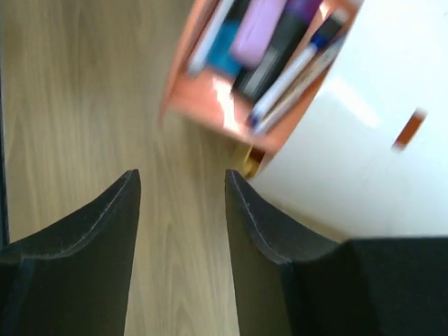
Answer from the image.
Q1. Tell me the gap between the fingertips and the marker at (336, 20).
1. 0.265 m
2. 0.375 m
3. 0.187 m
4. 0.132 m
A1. 3. 0.187 m

